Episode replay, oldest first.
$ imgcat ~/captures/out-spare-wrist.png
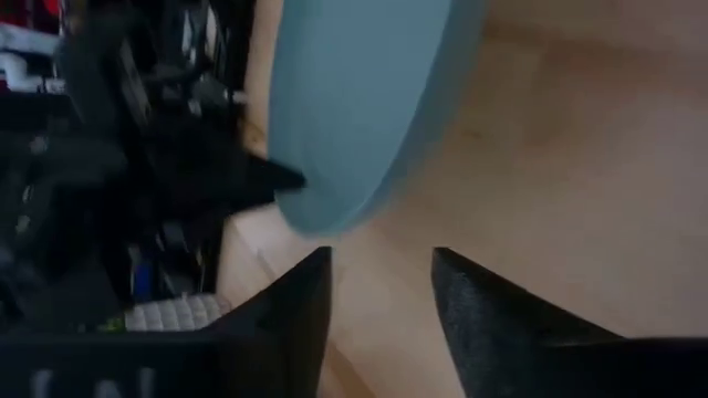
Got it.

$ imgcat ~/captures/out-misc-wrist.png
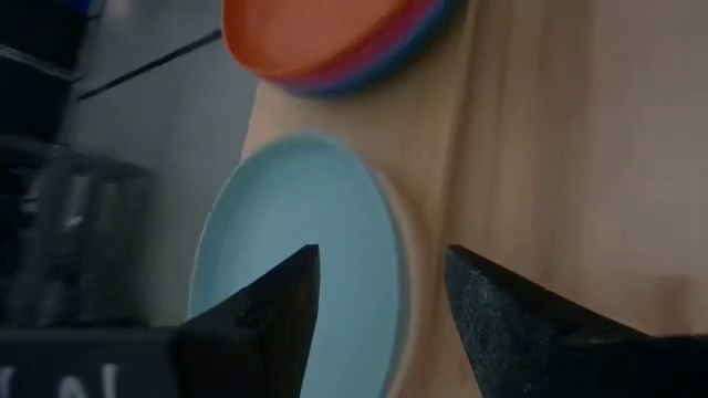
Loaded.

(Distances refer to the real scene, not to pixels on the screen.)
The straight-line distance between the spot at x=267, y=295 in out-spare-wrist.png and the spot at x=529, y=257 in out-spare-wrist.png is 141mm.
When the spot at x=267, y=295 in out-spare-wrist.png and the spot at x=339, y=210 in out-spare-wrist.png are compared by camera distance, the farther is the spot at x=339, y=210 in out-spare-wrist.png.
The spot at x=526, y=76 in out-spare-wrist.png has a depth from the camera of 170mm.
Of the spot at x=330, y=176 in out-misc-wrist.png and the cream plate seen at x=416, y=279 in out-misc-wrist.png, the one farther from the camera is the spot at x=330, y=176 in out-misc-wrist.png.
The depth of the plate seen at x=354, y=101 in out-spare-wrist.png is 189mm.
